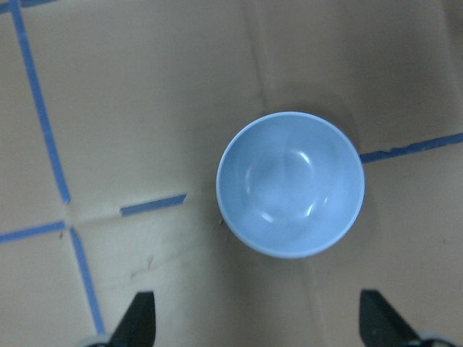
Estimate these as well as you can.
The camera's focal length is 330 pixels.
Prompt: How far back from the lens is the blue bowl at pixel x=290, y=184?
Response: ~13.8 in.

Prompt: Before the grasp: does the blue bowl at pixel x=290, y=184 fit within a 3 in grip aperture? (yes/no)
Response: No.

